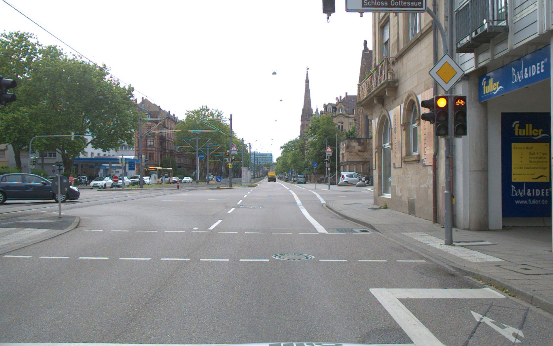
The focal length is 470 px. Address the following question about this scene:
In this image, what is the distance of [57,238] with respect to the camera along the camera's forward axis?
34.0ft

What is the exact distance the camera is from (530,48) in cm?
1056

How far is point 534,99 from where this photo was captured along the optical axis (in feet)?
40.4

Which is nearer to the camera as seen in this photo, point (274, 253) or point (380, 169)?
point (274, 253)

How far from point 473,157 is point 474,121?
89 cm

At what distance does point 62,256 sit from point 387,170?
15.6 m

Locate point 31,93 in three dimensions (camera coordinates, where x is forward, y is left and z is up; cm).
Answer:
(6665, 3579, 1051)

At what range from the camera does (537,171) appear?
1234cm

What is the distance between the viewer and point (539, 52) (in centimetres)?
944

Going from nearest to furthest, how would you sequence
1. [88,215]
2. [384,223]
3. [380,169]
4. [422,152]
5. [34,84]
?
[384,223] → [422,152] → [88,215] → [380,169] → [34,84]

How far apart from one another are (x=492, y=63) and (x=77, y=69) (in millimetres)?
67152

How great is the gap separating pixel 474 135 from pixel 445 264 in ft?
17.9

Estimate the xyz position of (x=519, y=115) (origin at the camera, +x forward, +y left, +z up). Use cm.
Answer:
(1236, -633, 139)

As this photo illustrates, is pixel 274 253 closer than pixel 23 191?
Yes

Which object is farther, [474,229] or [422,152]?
[422,152]

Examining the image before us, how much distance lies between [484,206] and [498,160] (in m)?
1.25

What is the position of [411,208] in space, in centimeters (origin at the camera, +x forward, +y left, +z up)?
(1615, -454, -128)

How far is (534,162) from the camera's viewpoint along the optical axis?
12.3 m

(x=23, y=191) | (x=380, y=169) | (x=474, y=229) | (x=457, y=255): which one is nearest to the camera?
(x=457, y=255)

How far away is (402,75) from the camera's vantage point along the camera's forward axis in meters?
17.0

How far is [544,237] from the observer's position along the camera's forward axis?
10.6 m

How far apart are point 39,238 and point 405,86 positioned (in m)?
12.6

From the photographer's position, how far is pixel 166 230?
12.3 m
